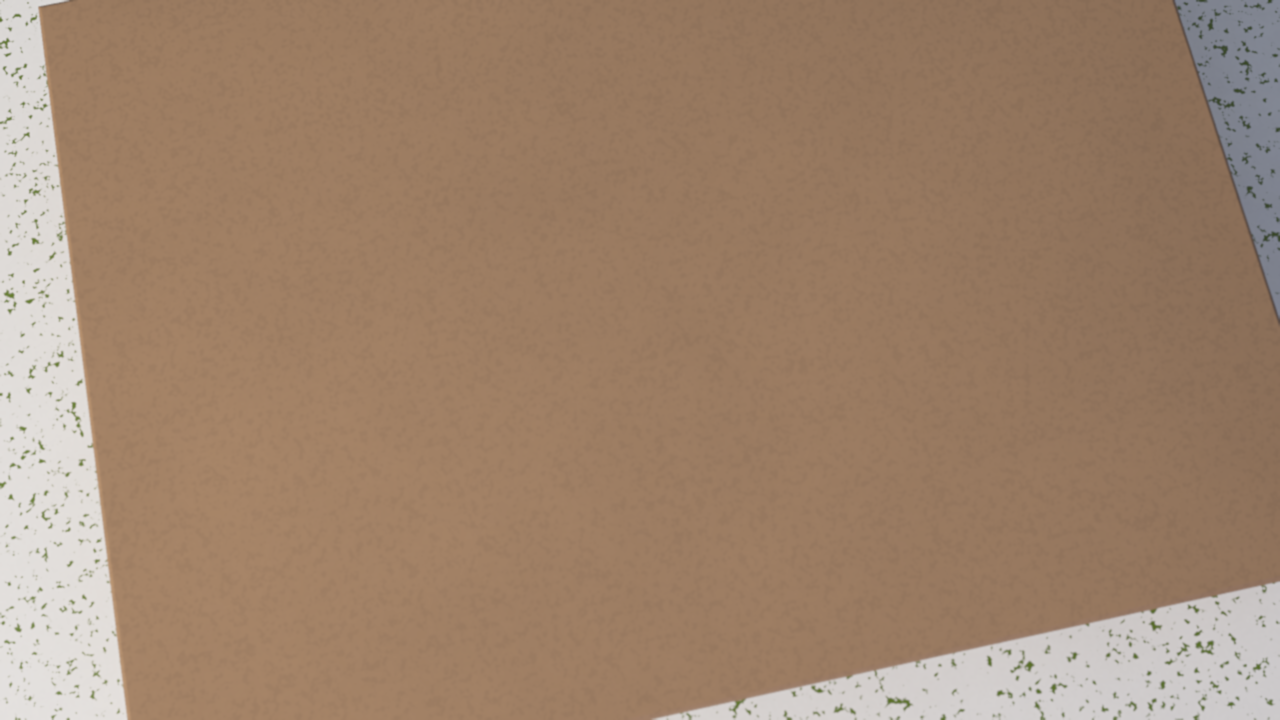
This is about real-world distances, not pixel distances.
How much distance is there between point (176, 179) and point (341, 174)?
0.025 metres

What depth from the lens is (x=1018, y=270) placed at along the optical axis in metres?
0.211

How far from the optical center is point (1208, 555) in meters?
0.201

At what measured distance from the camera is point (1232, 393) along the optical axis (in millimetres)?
206

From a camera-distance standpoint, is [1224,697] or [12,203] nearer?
[1224,697]

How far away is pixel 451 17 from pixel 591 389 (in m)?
0.064

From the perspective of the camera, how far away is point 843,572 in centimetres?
20.1

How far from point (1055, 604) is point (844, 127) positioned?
0.077 metres

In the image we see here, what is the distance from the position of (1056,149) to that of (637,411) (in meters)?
0.076

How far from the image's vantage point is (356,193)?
215 mm

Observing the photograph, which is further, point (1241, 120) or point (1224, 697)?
point (1241, 120)

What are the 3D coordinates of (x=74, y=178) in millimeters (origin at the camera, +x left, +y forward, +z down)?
(87, 216, -28)

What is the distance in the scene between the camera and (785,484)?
0.204 m

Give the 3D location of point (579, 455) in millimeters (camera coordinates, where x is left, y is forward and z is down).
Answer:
(9, 205, 14)

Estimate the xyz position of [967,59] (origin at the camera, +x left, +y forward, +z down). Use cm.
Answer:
(-5.1, 21.8, -4.7)

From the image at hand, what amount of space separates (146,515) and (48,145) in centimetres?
8.2

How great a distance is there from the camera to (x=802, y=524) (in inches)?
7.96

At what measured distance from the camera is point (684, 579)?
20.1 centimetres

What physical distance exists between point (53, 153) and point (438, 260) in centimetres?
8.4

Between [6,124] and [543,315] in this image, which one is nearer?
[543,315]

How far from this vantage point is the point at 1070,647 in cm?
22.6
